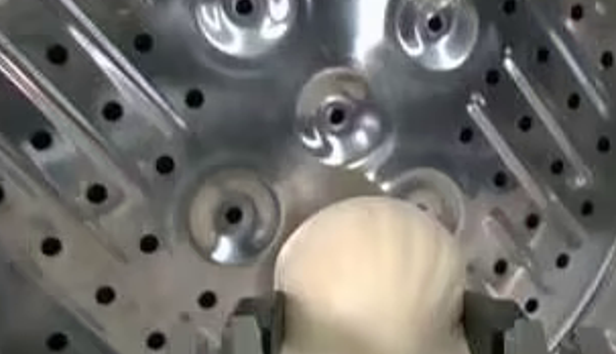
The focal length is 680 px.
Q1. From the baozi located at [371, 283], how far is the perforated floor located at [297, 19] in cm? Digits only.
A1. 9

Q2. distance from camera to the perforated floor located at [297, 19] in cm? Digits only.
A2. 23

Q3. Distance of the spot at [488, 212] relative to the spot at [47, 62] in cm? Digits only.
A3. 17

Q4. Using depth, how far is the spot at [509, 267] from the spot at [570, 326] in cm? Digits only.
A4. 4

Q5. Say which is nearer to the lens: the baozi located at [371, 283] or the spot at [556, 296].
A5. baozi located at [371, 283]

Q6. the depth at the spot at [488, 212] in cm? Digits only.
A6. 27

Q7. Guess how far the spot at [509, 267] is from the lens. Answer in cm. Digits only.
A7. 28

